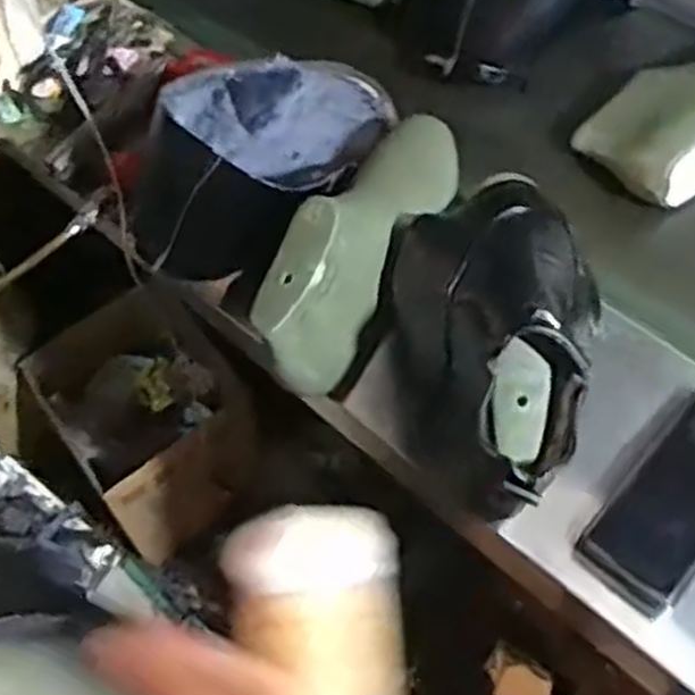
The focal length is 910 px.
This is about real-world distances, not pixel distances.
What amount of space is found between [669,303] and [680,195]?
0.115 metres

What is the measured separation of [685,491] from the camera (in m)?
0.708

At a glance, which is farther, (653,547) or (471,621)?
(471,621)

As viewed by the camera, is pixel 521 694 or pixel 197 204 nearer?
pixel 197 204

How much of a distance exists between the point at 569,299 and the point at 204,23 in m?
0.748

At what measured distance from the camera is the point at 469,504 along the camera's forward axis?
668mm

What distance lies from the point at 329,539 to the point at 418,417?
1.504 ft

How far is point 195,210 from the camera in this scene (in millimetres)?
723

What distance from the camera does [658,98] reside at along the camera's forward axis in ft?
2.921

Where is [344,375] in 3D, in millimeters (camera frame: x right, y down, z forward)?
(-3, 21, 732)

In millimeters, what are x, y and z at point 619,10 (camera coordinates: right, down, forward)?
(281, -350, 934)

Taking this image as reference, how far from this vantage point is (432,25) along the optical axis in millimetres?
927

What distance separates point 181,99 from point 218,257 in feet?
0.457

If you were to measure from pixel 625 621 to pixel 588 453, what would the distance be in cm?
12.9

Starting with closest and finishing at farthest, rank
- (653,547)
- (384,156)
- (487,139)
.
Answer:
(653,547) < (384,156) < (487,139)

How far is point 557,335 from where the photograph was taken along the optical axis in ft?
2.005

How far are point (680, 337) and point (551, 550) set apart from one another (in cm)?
25.5

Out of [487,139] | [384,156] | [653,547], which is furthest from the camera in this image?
[487,139]

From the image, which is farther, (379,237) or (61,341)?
(61,341)

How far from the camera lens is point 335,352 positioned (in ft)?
2.310

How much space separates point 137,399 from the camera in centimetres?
146.4

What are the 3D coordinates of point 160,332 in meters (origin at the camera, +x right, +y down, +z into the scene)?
(-0.298, -0.026, 1.435)

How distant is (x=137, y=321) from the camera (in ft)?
4.667
